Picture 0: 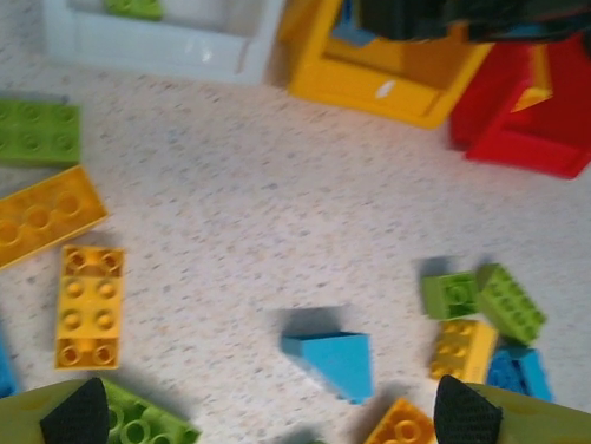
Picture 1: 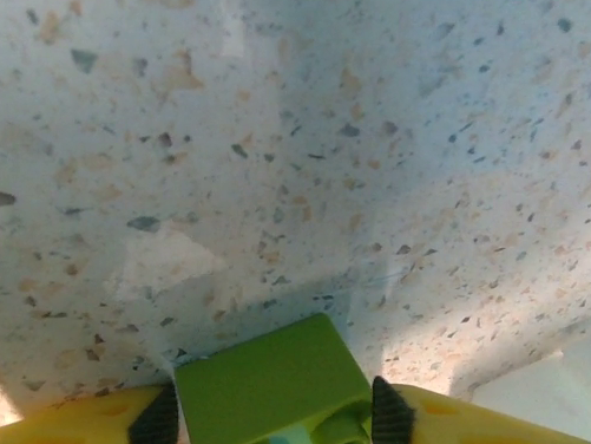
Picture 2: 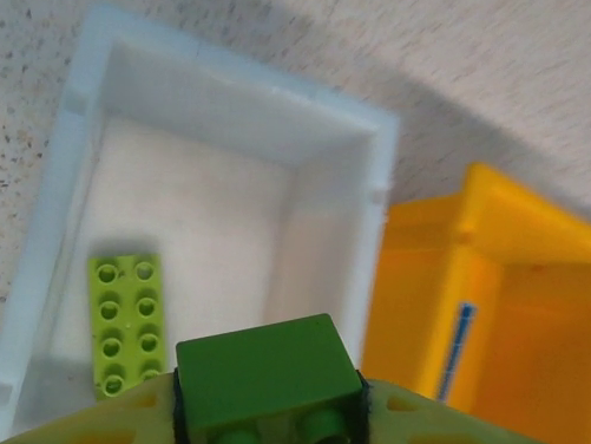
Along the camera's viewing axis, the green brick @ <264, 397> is 7.8 cm out.
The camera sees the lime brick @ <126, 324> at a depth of 19.8 cm.
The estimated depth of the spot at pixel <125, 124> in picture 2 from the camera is 21.4 cm.
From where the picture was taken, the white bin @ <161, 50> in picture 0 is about 24.9 cm away.
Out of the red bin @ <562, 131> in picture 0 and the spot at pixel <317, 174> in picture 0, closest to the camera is the spot at pixel <317, 174> in picture 0.
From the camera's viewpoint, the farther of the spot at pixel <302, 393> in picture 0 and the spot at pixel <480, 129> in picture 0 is the spot at pixel <480, 129> in picture 0.
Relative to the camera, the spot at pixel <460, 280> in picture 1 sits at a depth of 10.3 cm.
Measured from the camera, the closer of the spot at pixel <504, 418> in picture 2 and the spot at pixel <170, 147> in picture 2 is the spot at pixel <170, 147> in picture 2.
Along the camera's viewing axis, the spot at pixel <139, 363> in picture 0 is 25.5 cm out.
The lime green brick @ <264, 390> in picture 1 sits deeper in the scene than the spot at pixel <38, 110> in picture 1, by 2.7 cm.
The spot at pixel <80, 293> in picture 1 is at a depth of 6.7 cm.
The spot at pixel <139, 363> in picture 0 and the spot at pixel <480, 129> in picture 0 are 28.0 cm apart.
